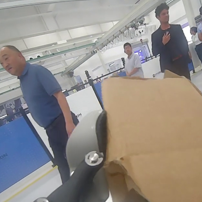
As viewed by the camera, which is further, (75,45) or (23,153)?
(75,45)

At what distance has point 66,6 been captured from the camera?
202.55 inches

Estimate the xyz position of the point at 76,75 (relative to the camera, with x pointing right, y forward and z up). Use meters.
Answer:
(-0.861, 6.027, 0.905)

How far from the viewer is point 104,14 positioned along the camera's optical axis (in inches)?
235.22

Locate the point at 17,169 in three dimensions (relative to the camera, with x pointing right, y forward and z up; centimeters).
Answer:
(-149.1, 276.4, -121.0)

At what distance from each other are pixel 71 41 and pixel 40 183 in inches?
185.67

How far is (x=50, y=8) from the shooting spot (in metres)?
4.916

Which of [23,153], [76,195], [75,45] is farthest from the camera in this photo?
[75,45]

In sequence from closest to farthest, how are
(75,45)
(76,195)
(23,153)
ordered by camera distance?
(76,195), (23,153), (75,45)

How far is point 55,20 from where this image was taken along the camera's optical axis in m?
5.232

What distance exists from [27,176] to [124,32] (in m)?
5.635

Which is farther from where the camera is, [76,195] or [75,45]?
[75,45]

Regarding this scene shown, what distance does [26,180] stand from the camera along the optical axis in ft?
9.518

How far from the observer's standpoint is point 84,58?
5994 millimetres

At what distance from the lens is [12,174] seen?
2.711 metres

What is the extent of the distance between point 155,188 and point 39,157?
329.8cm

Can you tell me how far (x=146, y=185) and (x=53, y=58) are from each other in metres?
6.139

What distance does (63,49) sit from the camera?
5888mm

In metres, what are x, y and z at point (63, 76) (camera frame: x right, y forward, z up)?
(-1.332, 5.921, 0.856)

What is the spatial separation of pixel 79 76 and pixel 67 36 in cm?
136.8

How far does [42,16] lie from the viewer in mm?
4962

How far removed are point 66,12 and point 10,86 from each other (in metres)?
2.858
